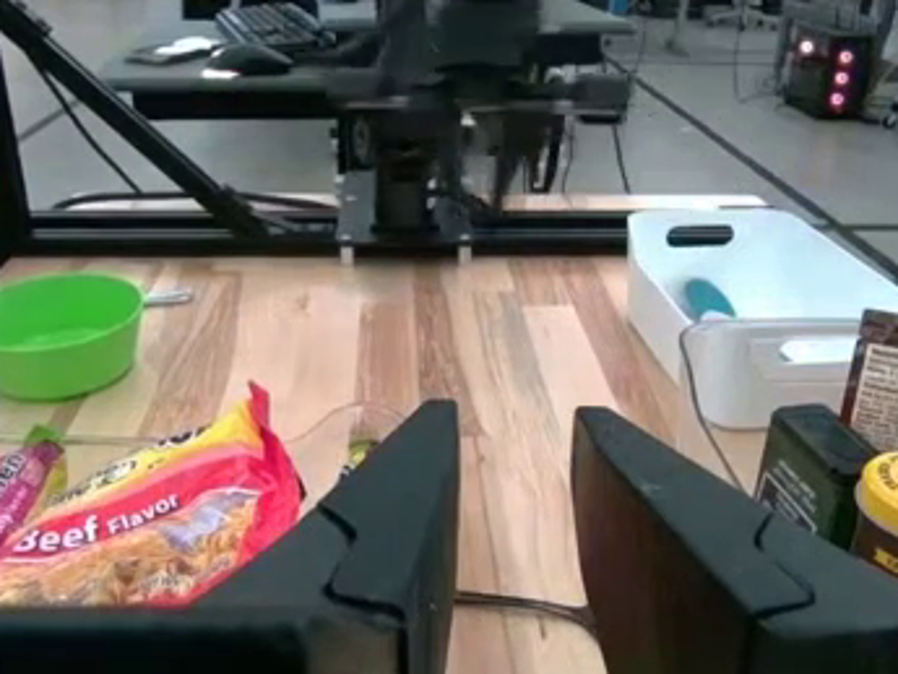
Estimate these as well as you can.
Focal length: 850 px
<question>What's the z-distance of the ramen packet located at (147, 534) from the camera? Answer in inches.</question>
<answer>The depth at the ramen packet located at (147, 534) is 10.6 inches.</answer>
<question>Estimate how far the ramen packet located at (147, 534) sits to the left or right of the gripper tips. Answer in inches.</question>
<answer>Seen from the wrist camera, the ramen packet located at (147, 534) is offset from the fingertips by 4.1 inches left.</answer>
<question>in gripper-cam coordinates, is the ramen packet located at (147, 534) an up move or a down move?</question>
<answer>The gripper, to aim squarely at the ramen packet located at (147, 534), must move in the image down.</answer>
